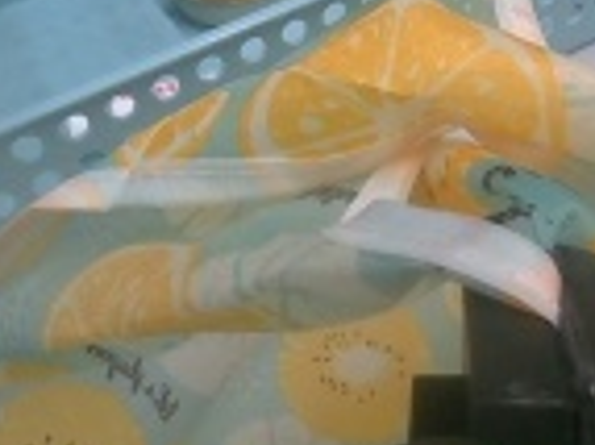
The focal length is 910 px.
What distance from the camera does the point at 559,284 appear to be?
105 mm

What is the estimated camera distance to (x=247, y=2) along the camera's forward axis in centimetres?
40.9

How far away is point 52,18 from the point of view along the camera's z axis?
454 millimetres

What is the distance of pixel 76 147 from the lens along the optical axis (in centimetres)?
29.3

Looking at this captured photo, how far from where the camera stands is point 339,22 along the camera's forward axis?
0.304 m

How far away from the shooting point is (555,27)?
35.8 cm
